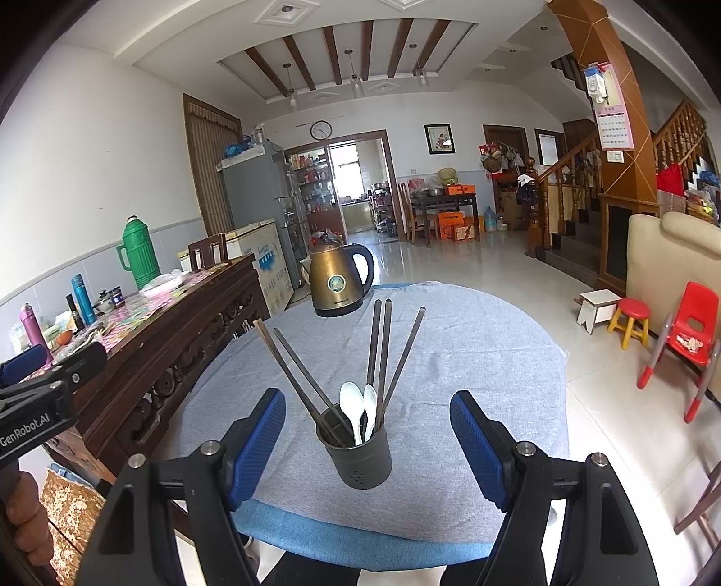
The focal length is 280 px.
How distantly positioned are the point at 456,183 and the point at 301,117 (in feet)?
9.37

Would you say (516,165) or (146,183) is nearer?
(146,183)

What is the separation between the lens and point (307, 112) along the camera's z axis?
11.958 ft

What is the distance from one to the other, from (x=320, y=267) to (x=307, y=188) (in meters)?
4.19

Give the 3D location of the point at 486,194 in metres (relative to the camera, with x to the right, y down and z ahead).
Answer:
(2.174, -2.206, 4.281)

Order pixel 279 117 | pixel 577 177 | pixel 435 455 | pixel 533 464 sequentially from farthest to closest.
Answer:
pixel 279 117, pixel 577 177, pixel 435 455, pixel 533 464

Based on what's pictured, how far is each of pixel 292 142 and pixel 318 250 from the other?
4.33m

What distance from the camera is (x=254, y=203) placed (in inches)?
107.98

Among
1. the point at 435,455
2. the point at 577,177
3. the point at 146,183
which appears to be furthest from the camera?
the point at 577,177

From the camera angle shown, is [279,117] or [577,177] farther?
[279,117]

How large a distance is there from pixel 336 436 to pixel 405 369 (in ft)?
0.79

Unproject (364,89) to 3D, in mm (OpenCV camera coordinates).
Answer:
(-7, -3555, 3247)

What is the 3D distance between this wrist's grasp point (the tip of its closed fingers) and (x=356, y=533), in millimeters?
243

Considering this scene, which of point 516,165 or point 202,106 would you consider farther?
point 516,165

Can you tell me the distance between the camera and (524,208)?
3.94m

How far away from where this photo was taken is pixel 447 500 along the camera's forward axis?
26.6cm

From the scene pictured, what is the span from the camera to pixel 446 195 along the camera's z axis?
371.2 centimetres

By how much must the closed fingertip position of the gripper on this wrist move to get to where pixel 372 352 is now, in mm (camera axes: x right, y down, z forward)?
(7, 5, 193)

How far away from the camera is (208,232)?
231.8cm

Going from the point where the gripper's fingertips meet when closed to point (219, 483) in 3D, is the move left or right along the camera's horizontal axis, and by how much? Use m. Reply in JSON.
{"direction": "left", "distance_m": 0.043}

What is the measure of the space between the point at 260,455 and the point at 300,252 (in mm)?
3423

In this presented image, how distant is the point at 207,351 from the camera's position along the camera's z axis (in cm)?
70.2

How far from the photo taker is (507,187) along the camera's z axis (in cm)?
420.8

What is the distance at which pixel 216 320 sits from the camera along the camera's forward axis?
2.548 ft

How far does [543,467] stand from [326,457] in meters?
0.36

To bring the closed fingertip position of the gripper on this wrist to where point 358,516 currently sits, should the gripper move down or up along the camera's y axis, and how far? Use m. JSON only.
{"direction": "down", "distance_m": 0.199}

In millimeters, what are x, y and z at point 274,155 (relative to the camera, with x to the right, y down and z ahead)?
(-1039, -1848, 2654)
